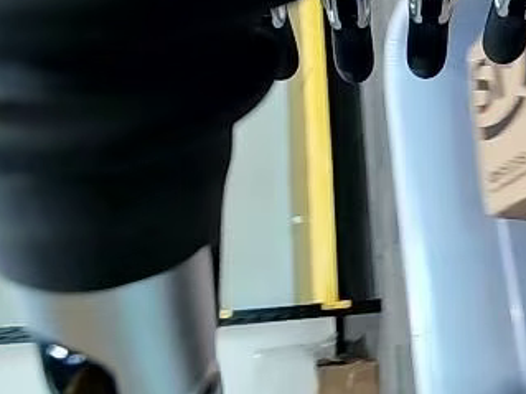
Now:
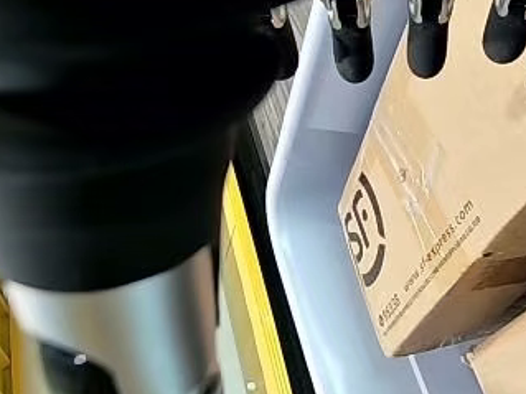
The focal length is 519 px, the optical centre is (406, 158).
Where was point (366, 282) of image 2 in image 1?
[485, 136]
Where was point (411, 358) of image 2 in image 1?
[502, 224]
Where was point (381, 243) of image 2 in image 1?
[522, 94]
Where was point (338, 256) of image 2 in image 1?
[452, 104]
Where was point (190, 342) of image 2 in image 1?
on the gripper
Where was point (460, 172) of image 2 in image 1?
out of view
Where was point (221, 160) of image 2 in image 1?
on the gripper
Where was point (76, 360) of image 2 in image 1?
on the gripper
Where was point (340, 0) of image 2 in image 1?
on the gripper
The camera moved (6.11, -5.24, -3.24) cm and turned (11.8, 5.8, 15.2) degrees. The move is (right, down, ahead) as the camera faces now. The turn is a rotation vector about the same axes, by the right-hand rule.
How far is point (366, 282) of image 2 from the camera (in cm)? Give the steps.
In image 1: (485, 136)
Lens distortion: small
Without the rotation = (485, 136) rotated by (-11.8, -5.8, -15.2) degrees = (438, 229)
Parallax in x = 438 − 366 = 72 px
Pixels from centre = 438 − 406 = 32 px
Depth = (focal length × move right − pixels from centre × move ahead) / parallax = (519 × 6.11 − 32 × (-3.24)) / 72 = (3171.09 − (-103.68)) / 72 = 3274.77 / 72 = 45.5 cm
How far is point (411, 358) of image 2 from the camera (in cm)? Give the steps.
In image 1: (502, 224)
Lens distortion: small
Without the rotation = (502, 224) rotated by (-11.8, -5.8, -15.2) degrees = (481, 312)
Parallax in x = 481 − 411 = 70 px
Pixels from centre = 481 − 406 = 75 px
Depth = (focal length × move right − pixels from centre × move ahead) / parallax = (519 × 6.11 − 75 × (-3.24)) / 70 = (3171.09 − (-243)) / 70 = 3414.09 / 70 = 48.8 cm
